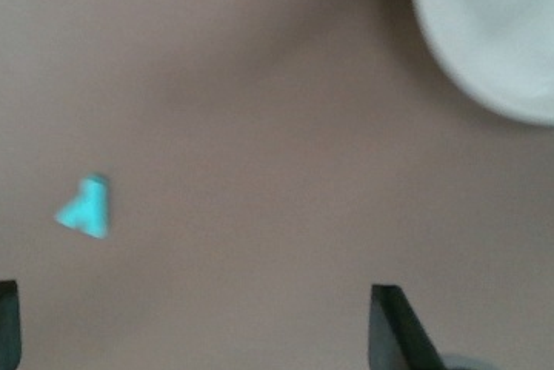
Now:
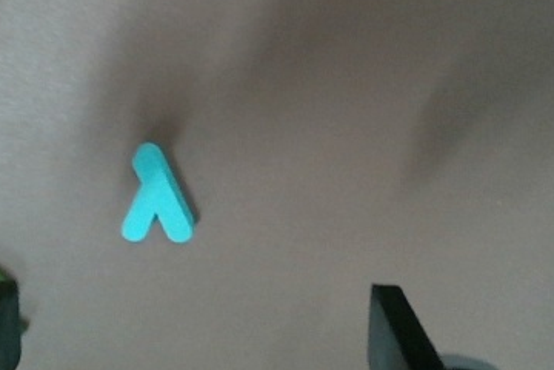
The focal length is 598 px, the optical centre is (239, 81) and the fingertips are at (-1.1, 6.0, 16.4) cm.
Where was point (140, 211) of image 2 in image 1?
[76, 211]
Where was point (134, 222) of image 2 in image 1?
[70, 215]
